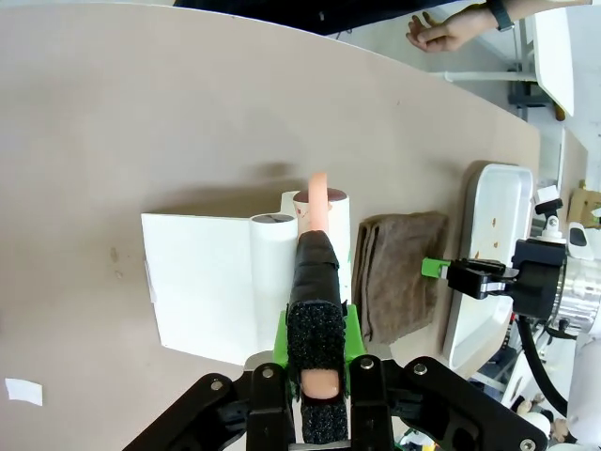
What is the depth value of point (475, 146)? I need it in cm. Around 47.3 cm.
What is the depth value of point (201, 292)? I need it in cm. Around 21.0 cm.
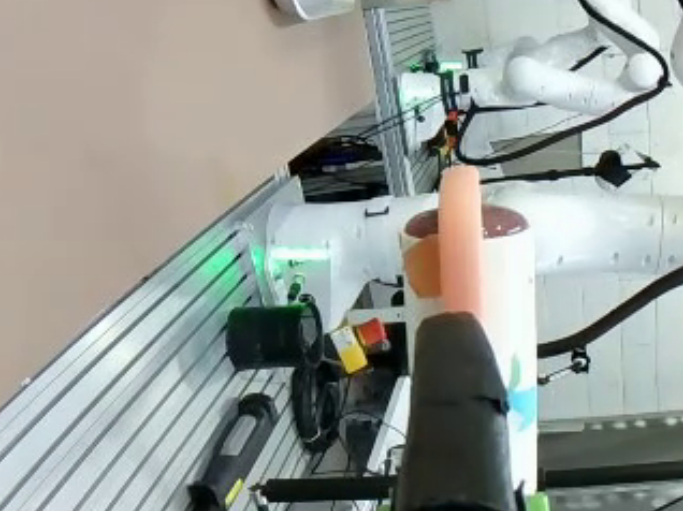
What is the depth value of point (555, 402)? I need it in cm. Around 451.3 cm.
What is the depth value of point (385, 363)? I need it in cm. Around 133.0 cm.
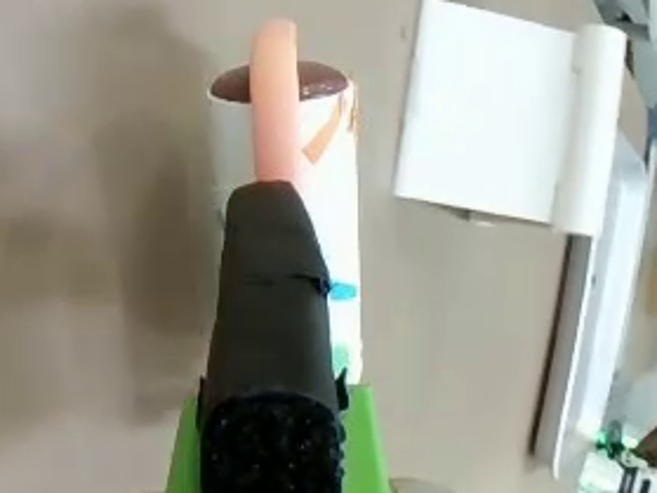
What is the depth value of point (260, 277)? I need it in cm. Around 15.1 cm.
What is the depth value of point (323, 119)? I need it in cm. Around 22.0 cm.
